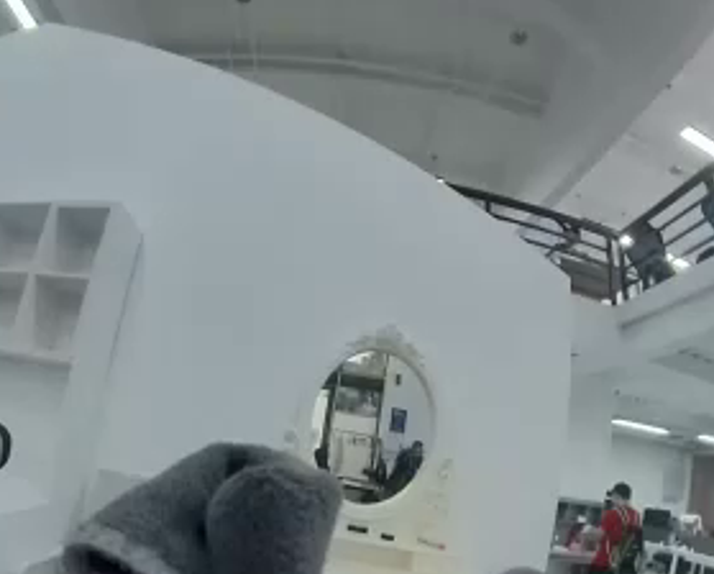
### If I'm looking through this camera, how far away is pixel x=410, y=311? A rough figure will do.
1.5m

### If I'm looking through this camera, how far away is pixel x=121, y=244? A rough figure will do.
1.4m

### If I'm looking through this camera, how far away is pixel x=487, y=403? A rough figure will do.
1.5m

### If I'm looking through this camera, how far away is pixel x=26, y=114? A rough figure will do.
1.8m

### If I'm looking through this camera, how far away is pixel x=546, y=524? A rough figure will do.
1.3m

### If I'm looking through this camera, how far away is pixel x=239, y=226? A rough figure will do.
1.6m

